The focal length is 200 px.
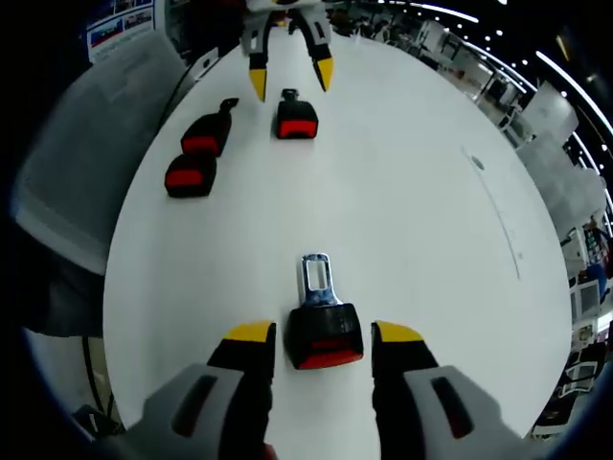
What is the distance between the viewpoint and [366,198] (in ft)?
0.69

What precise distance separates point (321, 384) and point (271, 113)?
0.33 meters

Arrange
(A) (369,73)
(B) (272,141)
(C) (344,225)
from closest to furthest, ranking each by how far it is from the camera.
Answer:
(C) (344,225)
(B) (272,141)
(A) (369,73)

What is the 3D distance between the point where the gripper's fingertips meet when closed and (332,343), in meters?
0.01

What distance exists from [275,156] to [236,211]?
8.3 centimetres

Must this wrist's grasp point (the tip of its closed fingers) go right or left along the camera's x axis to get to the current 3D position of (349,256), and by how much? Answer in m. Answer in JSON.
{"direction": "right", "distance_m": 0.029}

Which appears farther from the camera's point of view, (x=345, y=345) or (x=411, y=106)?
(x=411, y=106)

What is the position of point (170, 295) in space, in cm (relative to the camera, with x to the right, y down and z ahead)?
(-12.3, 5.2, 13.9)

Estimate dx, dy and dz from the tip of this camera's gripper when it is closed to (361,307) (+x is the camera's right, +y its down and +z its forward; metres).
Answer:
(0.037, 0.000, 0.037)

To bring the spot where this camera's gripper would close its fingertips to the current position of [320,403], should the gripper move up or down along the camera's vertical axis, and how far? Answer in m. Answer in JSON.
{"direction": "down", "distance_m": 0.074}

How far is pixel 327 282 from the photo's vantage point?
164mm

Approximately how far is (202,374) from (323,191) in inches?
7.44

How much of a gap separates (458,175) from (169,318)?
0.43 m

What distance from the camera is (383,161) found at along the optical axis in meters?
0.24

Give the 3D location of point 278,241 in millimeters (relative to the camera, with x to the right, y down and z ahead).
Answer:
(-30, 5, 177)

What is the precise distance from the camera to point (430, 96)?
455mm

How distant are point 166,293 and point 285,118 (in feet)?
0.73

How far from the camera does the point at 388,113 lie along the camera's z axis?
31.7 centimetres

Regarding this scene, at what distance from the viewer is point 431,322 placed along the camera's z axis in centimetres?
16.3

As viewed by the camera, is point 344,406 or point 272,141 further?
point 272,141

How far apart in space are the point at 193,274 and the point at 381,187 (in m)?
0.22

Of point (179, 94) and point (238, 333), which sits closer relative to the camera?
point (238, 333)

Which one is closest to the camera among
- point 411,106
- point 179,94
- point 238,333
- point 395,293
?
point 238,333

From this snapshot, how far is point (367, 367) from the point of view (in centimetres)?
13.9

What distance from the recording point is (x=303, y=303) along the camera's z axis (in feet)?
0.50

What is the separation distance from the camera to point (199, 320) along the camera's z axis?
13.6 centimetres

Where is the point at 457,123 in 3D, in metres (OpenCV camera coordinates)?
(0.409, -0.317, 0.401)
